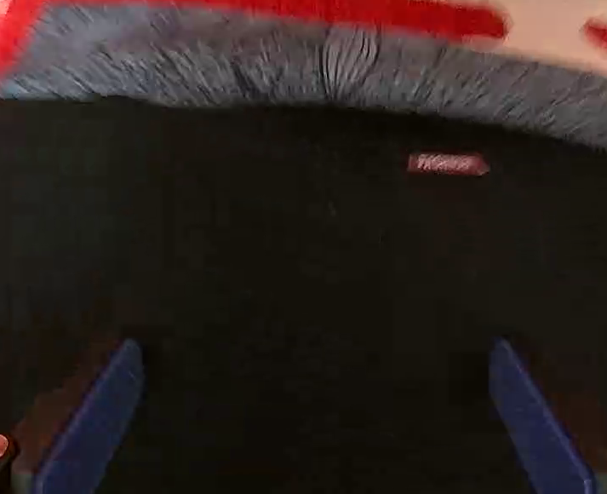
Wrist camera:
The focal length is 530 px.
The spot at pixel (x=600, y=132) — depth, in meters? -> Looks like 0.162 m.
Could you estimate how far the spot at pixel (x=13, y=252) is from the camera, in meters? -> Its depth is about 0.151 m.
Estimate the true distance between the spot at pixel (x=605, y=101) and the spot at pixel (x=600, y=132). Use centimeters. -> Close to 1.5 cm.
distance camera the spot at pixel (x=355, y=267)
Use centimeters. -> Around 14.4 cm.
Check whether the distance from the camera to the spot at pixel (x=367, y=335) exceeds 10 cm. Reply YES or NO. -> YES.
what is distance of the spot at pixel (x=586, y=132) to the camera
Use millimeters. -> The camera is 161 mm from the spot at pixel (x=586, y=132).
